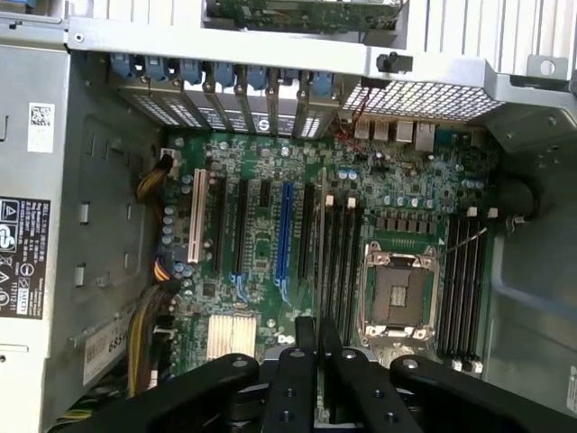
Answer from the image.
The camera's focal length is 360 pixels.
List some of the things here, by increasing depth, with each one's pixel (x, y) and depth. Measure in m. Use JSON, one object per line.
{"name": "metal computer case", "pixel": [55, 78], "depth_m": 0.186}
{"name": "yellow black cable bundle", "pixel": [149, 308], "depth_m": 0.255}
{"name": "yellow black cable bundle", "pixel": [157, 176], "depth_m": 0.268}
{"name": "yellow black cable bundle", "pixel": [111, 387], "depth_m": 0.281}
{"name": "yellow black cable bundle", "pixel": [160, 274], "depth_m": 0.301}
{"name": "green computer motherboard", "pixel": [261, 234], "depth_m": 0.341}
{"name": "green circuit board", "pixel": [405, 197], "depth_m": 0.344}

